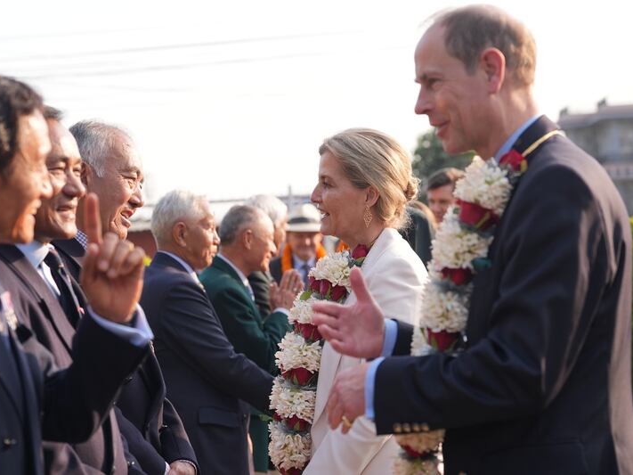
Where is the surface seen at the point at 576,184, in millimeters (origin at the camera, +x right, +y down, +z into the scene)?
(824, -169, 3158)

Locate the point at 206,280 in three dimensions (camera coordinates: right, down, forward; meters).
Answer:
(-0.84, 0.33, 7.62)

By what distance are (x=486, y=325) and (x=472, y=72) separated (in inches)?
34.6

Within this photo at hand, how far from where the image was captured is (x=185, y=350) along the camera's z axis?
20.2 feet

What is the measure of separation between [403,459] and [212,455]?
103 inches

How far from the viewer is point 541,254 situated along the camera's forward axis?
311cm

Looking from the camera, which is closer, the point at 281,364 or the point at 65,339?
the point at 65,339

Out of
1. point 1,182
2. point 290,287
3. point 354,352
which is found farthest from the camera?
point 290,287

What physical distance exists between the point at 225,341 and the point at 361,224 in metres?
1.51

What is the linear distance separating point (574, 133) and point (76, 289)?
74.3m

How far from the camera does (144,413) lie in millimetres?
4756

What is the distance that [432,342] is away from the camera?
3.55 metres

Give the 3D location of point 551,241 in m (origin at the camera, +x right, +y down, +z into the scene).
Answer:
(0.73, 0.01, 3.10)

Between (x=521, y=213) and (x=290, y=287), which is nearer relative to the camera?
(x=521, y=213)

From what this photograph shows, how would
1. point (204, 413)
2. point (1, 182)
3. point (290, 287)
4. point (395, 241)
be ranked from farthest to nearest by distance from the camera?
point (290, 287), point (204, 413), point (395, 241), point (1, 182)

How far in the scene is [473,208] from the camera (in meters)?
3.51

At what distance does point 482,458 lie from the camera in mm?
3331

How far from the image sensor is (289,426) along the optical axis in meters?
5.13

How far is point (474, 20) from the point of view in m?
3.46

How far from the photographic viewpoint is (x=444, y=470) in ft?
11.7

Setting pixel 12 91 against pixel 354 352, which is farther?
pixel 354 352

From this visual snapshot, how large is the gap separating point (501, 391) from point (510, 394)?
3cm

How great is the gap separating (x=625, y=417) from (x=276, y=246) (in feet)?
20.7
